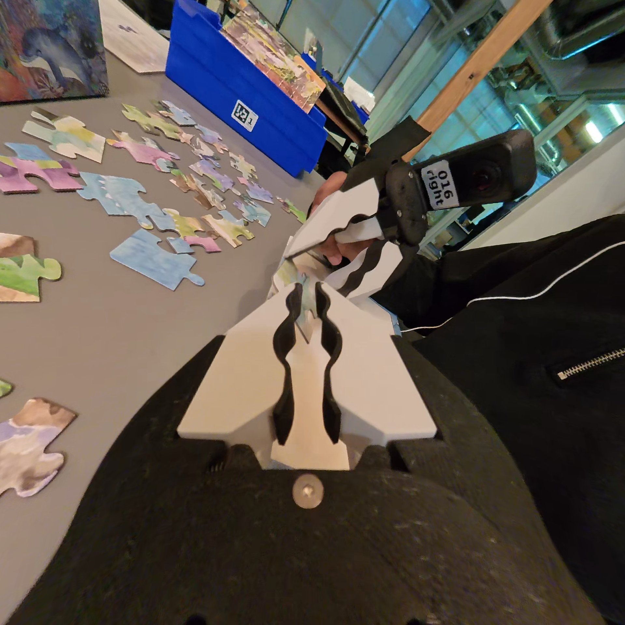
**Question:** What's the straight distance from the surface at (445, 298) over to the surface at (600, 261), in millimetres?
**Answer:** approx 179 millimetres

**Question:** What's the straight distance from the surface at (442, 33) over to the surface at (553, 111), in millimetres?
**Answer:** approx 2325 millimetres

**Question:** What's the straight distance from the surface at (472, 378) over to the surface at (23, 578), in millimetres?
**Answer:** approx 330 millimetres

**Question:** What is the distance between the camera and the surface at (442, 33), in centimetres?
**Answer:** The surface at (442, 33) sits about 444.9 centimetres away.

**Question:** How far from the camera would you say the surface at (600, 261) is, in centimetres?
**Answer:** Depth: 25.5 centimetres.

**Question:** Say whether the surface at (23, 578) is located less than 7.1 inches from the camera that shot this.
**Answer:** Yes

